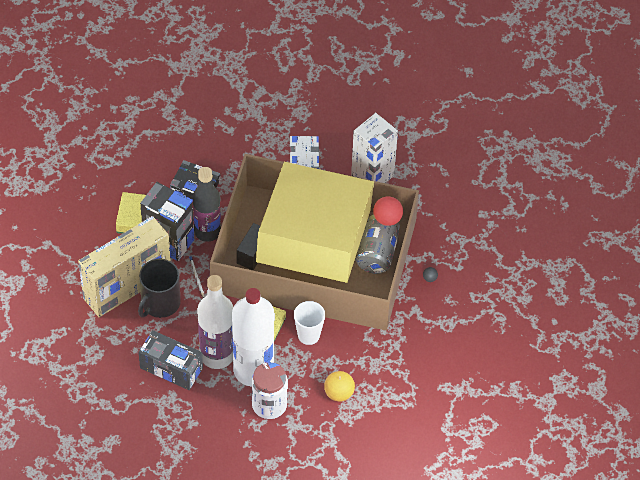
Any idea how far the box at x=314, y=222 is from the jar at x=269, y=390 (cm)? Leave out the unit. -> 40
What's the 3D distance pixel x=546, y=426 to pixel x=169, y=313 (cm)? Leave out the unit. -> 86
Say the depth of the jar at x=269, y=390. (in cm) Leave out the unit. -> 478
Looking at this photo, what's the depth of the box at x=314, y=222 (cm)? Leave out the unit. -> 495
